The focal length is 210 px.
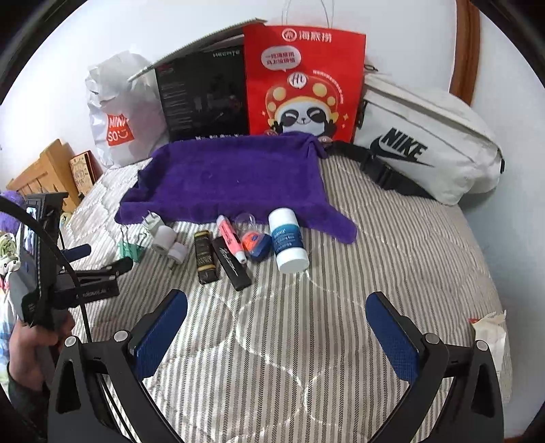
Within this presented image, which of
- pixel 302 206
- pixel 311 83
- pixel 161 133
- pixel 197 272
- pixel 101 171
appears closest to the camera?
pixel 197 272

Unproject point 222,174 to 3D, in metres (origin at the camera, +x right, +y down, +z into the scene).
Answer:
(-0.100, -0.106, 0.369)

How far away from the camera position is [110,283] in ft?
0.506

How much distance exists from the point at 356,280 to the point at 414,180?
0.841 feet

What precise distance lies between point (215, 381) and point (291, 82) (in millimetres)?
477

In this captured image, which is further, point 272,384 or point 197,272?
point 197,272

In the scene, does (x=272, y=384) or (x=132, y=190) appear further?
(x=132, y=190)

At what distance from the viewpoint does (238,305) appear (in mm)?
219

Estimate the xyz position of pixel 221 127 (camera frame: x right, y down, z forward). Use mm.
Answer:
(-129, -240, 429)

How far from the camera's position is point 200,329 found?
0.198 metres

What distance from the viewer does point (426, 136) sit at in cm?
28.0

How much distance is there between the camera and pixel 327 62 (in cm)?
29.2

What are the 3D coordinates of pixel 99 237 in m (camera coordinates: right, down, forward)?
(-0.330, 0.010, 0.285)

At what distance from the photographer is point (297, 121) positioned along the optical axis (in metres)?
0.390

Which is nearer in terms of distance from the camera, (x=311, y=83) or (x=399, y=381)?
(x=399, y=381)

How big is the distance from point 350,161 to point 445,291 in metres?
0.313

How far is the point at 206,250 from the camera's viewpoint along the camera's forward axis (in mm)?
255

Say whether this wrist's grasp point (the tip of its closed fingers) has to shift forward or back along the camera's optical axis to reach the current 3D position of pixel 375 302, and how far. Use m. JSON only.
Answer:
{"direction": "back", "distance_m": 0.035}

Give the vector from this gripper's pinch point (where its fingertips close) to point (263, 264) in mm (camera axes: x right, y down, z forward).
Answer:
(-17, 3, 124)

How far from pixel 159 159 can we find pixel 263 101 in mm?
250

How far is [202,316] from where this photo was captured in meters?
0.208

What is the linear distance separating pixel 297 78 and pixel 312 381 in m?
0.469

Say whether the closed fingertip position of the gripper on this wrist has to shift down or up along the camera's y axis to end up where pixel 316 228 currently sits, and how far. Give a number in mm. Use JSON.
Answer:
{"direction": "up", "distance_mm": 40}

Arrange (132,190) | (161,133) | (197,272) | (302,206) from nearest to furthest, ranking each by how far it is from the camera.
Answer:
(197,272), (302,206), (132,190), (161,133)

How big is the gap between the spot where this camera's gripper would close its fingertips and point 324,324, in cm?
10.7

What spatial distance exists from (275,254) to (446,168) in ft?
1.124

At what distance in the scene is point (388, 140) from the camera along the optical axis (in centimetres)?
34.4
